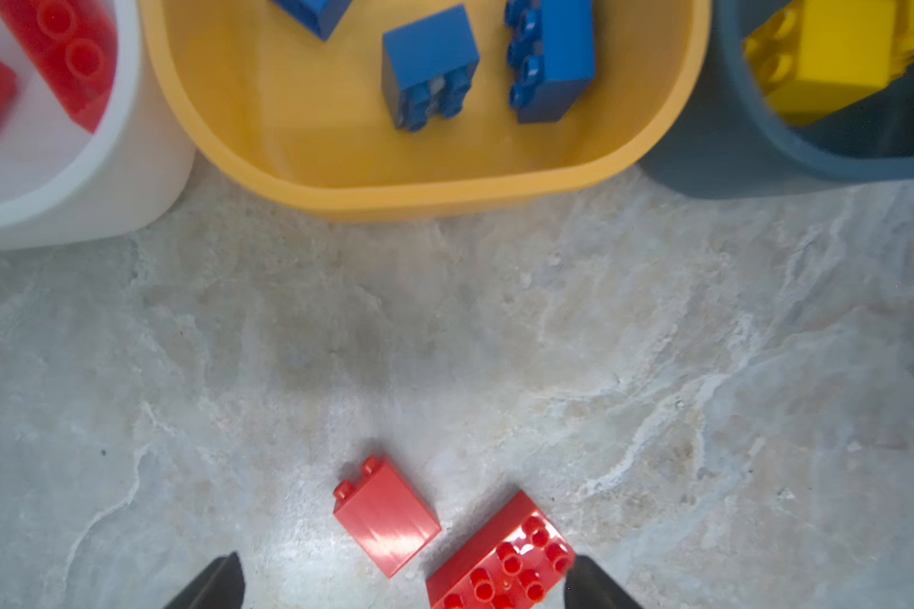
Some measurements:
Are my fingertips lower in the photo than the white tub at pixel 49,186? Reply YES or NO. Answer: YES
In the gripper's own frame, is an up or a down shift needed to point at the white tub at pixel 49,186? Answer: up
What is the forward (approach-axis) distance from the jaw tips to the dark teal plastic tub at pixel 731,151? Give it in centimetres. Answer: approximately 8.8 cm
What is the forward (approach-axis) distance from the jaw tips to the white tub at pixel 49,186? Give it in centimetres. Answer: approximately 5.5 cm
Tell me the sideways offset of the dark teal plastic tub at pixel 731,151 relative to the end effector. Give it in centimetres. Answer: 11.6 cm right
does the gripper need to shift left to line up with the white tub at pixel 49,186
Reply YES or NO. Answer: YES
